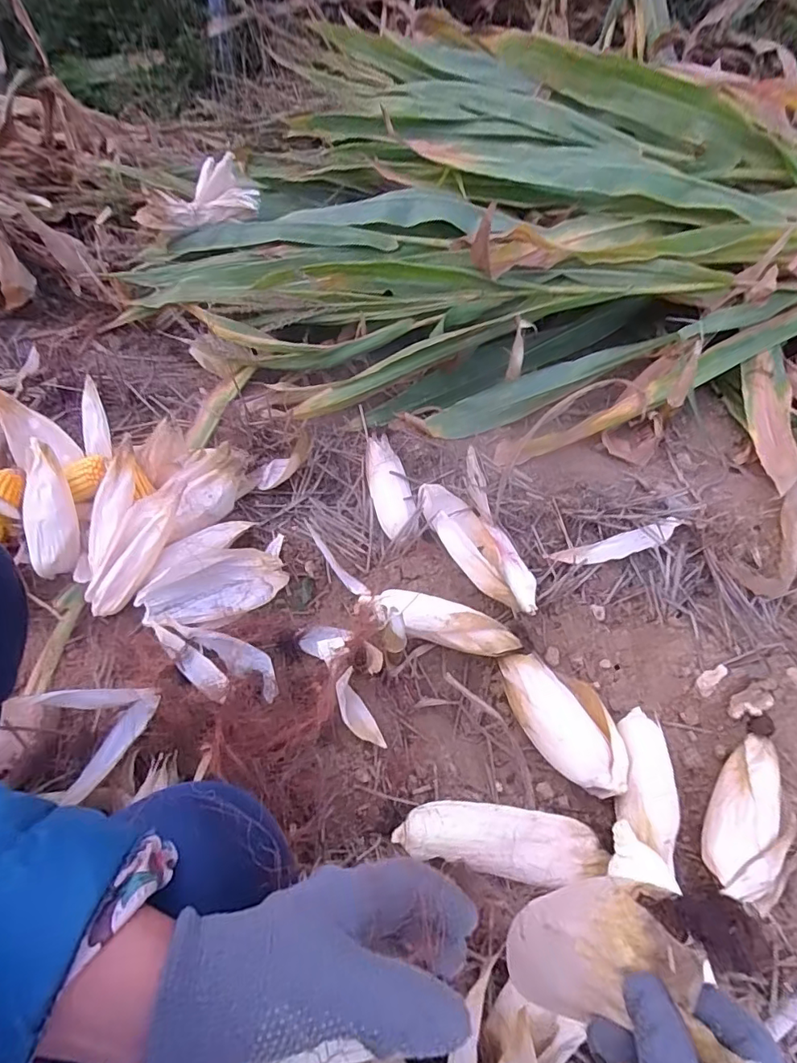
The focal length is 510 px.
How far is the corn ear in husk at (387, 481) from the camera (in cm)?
87.1
